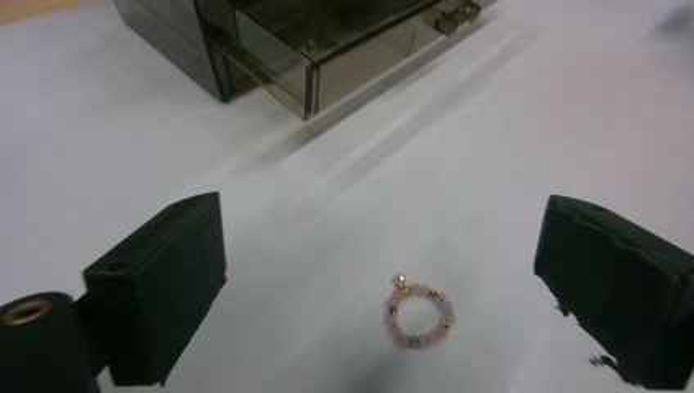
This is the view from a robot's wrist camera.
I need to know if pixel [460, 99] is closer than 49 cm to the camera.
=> Yep
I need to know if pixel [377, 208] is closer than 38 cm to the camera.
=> Yep
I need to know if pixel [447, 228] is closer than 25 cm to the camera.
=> Yep
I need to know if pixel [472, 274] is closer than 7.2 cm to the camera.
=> Nope
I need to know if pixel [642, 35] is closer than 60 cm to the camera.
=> Yep
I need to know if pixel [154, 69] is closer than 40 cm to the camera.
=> Yep
